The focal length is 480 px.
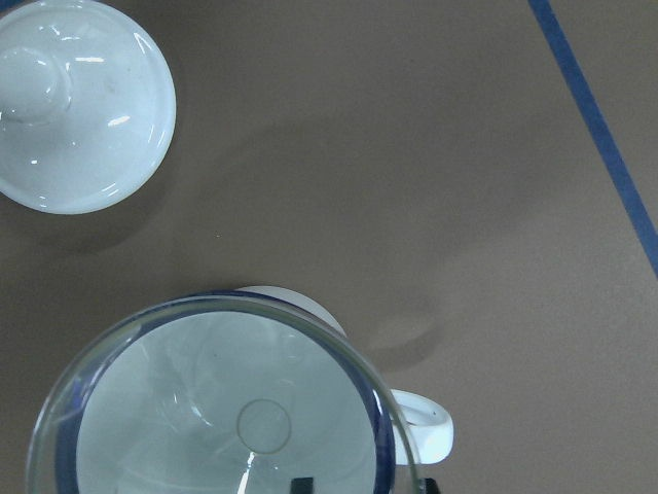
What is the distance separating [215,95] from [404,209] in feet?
0.377

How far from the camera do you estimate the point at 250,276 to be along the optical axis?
9.76 inches

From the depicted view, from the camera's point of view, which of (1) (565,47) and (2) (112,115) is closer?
(2) (112,115)

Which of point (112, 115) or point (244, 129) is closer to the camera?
point (112, 115)

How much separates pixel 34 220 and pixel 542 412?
11.13 inches

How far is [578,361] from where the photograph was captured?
24.9 cm

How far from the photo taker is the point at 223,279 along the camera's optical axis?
9.76 inches

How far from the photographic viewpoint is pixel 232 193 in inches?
9.76

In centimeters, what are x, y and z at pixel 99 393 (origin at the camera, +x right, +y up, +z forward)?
(-8.5, -5.3, 17.5)

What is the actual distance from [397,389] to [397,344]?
0.92 inches

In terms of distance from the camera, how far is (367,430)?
6.89 inches

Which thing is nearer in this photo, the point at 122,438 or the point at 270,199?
the point at 122,438

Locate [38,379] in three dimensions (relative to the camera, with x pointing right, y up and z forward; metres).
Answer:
(-0.151, -0.067, 0.246)

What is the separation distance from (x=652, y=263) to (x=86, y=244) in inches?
11.60

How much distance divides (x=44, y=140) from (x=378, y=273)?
0.568 ft

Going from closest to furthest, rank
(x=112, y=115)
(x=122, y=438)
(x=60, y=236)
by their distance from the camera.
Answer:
(x=122, y=438) < (x=112, y=115) < (x=60, y=236)

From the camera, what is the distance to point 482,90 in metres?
0.248

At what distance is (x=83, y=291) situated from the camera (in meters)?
0.247

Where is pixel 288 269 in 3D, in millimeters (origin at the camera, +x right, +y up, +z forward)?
(-21, -10, 248)

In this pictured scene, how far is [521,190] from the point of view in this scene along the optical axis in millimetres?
248

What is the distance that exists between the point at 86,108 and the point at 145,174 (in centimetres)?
3.9

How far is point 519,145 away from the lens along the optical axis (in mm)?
248

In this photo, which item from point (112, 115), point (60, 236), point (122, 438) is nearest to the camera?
point (122, 438)
